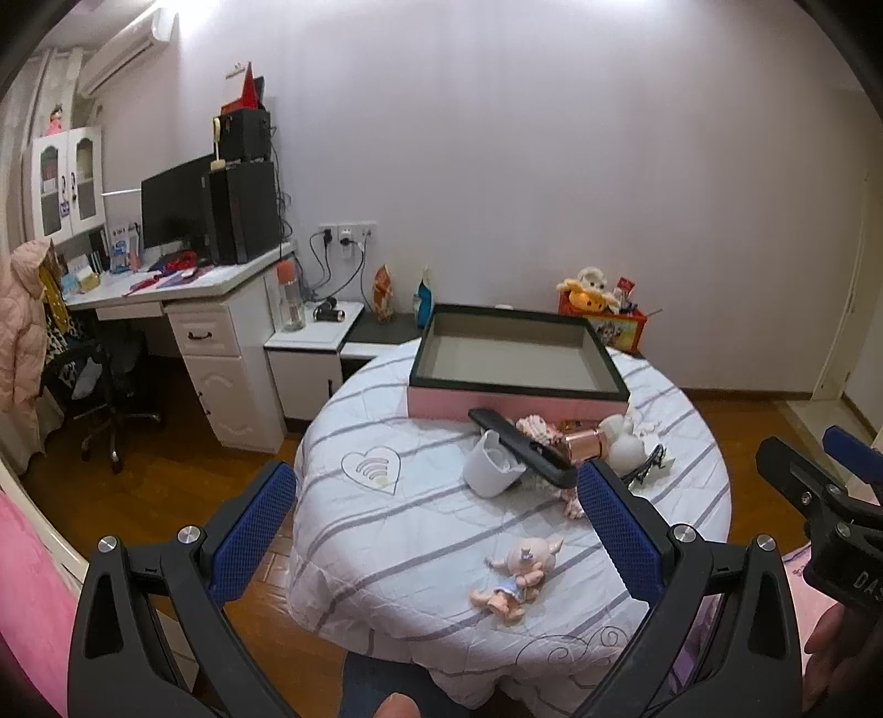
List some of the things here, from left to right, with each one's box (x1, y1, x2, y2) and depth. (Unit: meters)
1. black computer monitor: [141, 154, 214, 252]; 1.107 m
2. black computer tower: [203, 161, 281, 265]; 0.950 m
3. clear water bottle: [276, 259, 306, 331]; 1.207 m
4. pink box: [407, 304, 629, 423]; 0.540 m
5. white plastic cup: [461, 430, 526, 498]; 0.314 m
6. pig doll figurine: [470, 538, 563, 622]; 0.228 m
7. rose gold cup: [555, 429, 609, 466]; 0.339 m
8. red toy box: [558, 293, 647, 354]; 1.185 m
9. white plush toy: [577, 267, 621, 314]; 1.132 m

